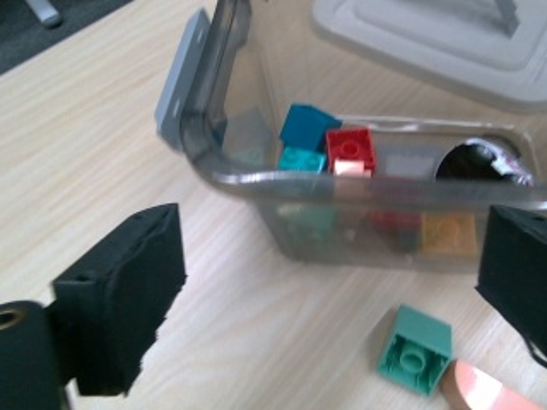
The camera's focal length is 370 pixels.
Input: does point column 108, row 46 sit closer to the lens than point column 47, row 257 does
Yes or no?
Output: No.
Input: Point column 47, row 291 — depth? Tell me briefly.
Output: Approximately 26.7 cm.
Input: Which is nearest the camera out of point column 127, row 262 and point column 23, row 281? Tell me briefly.
Output: Point column 127, row 262 is nearer the lens.
